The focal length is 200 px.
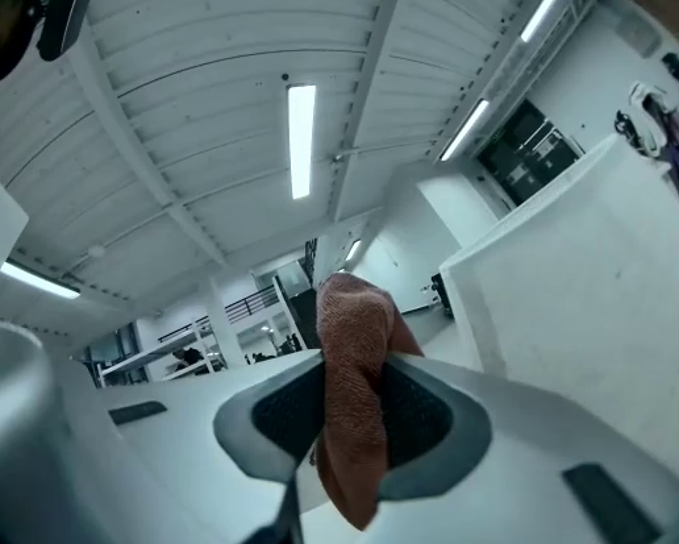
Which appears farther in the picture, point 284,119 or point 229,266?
point 229,266

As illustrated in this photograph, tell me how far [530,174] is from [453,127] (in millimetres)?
2215

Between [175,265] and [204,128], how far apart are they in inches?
86.20

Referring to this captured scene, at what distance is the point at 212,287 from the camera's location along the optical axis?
2.899 metres

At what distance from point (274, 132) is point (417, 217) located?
8.691ft

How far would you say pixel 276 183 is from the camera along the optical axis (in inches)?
90.16

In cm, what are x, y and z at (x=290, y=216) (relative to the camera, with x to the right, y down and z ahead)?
(-79.4, -87.2, 306.3)

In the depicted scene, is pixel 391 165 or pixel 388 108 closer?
pixel 388 108

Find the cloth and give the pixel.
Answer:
[354,316]

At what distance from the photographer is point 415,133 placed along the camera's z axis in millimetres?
2514

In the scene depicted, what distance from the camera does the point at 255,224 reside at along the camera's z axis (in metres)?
2.822

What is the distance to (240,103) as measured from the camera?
1.210m

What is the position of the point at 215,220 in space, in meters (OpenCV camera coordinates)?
(-1.604, -0.631, 2.298)

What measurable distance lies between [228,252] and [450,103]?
419.9cm

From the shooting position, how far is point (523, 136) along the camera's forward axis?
100.68 inches

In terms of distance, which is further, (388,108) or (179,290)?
(179,290)

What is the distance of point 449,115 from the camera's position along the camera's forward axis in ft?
7.682

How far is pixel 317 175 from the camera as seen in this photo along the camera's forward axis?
2.506 meters
